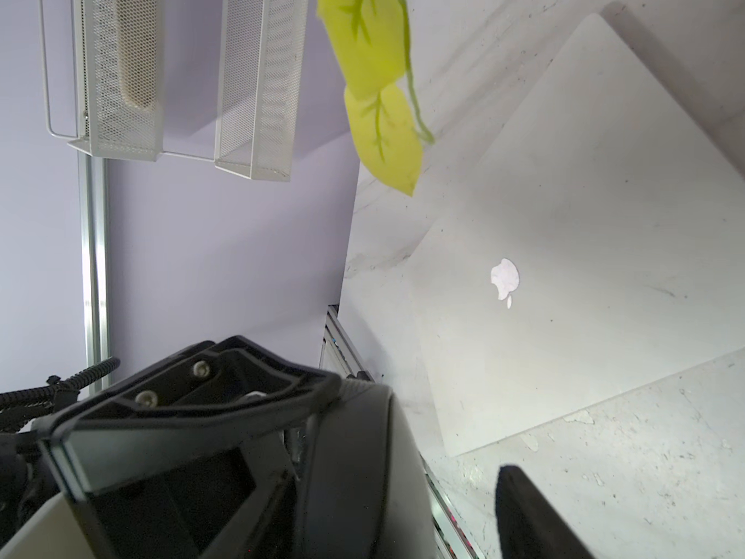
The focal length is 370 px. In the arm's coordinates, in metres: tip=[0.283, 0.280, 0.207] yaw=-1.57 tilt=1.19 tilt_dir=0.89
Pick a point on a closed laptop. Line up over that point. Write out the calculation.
Closed laptop: at (610, 251)
Going straight down, the gripper lands at: (742, 421)
Gap right in the image ~ -0.048 m
Gap up in the image ~ 0.088 m
Image right, in the arm's axes = (cos(yaw), sin(yaw)) = (cos(-1.57), sin(-1.57)) = (0.001, -1.000)
Image up, in the arm's axes = (-sin(yaw), cos(yaw)) = (1.000, 0.001)
Move = gap right * image right + gap up * image up = -0.048 * (0.001, -1.000) + 0.088 * (1.000, 0.001) = (0.088, 0.048) m
Goal = tip + move = (0.283, 0.280) + (0.088, 0.048) = (0.371, 0.328) m
Distance to move = sqrt(0.088**2 + 0.048**2) = 0.100 m
Lined up to begin with (within 0.02 m)? 0.100 >= 0.02, so no
